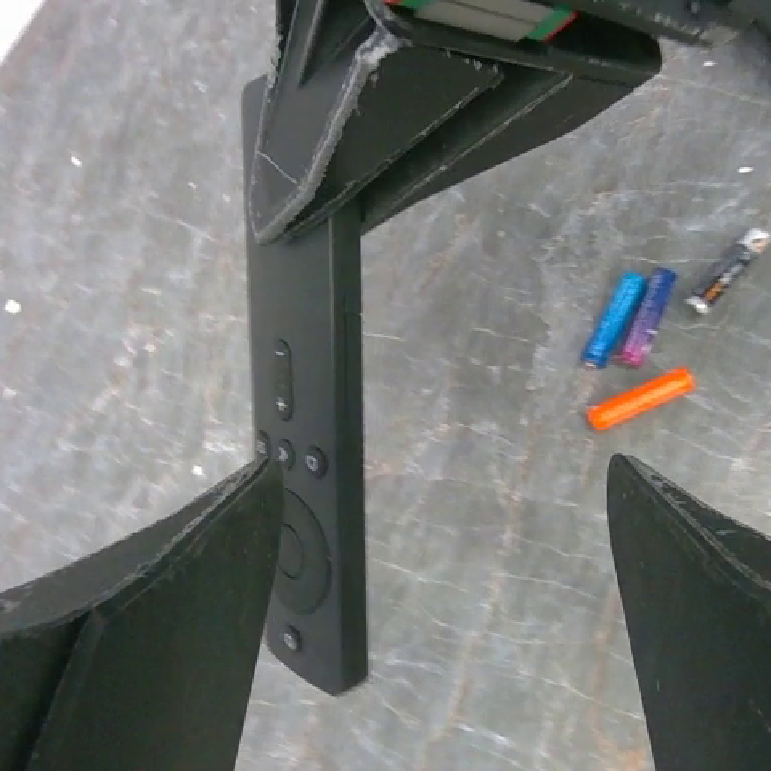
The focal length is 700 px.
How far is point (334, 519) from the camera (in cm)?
15.7
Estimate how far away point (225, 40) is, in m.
0.415
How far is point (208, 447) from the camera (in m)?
0.348
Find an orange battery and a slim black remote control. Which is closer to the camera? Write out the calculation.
Orange battery: pixel (633, 402), depth ≈ 28.0 cm
Slim black remote control: pixel (307, 265), depth ≈ 15.5 cm
Comparison: 15.5 < 28.0
Closer to the camera: slim black remote control
